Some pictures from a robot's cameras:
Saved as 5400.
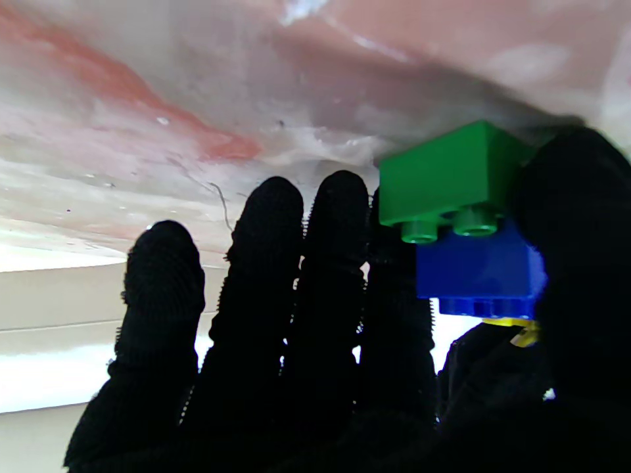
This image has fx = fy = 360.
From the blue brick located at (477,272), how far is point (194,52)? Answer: 8.3 cm
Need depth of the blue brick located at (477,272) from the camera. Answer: 9.5 cm
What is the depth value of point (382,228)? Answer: 11.1 cm
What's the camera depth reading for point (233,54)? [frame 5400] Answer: 6.6 cm
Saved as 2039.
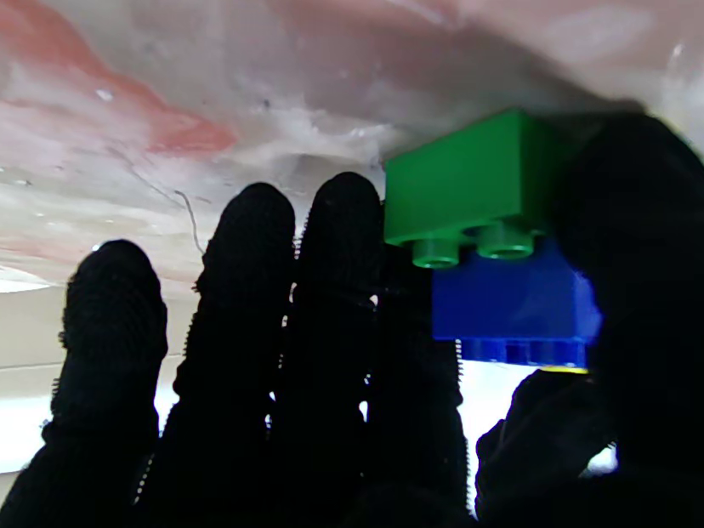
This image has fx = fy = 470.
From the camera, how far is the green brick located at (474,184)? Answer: 8.8 cm
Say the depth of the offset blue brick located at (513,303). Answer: 9.7 cm
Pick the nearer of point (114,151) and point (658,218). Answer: point (658,218)
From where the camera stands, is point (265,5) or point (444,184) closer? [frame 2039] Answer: point (265,5)
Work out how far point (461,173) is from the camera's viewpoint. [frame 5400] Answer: 8.3 cm
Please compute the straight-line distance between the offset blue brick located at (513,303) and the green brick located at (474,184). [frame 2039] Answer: 2.6 cm
